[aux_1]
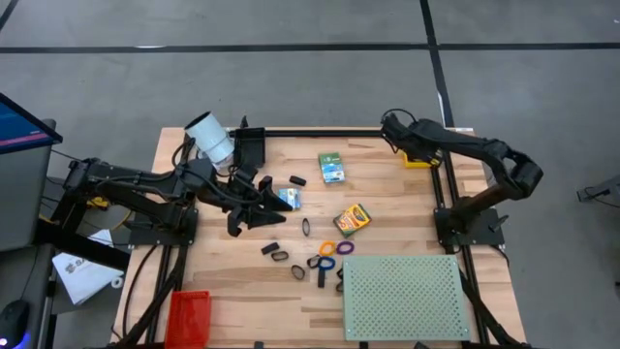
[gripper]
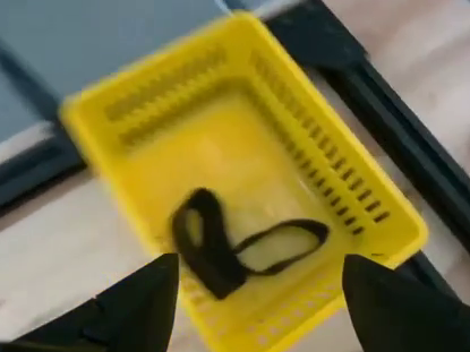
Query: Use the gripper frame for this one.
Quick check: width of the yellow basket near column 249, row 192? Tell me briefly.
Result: For the yellow basket near column 249, row 192, the width is 11.5 cm.
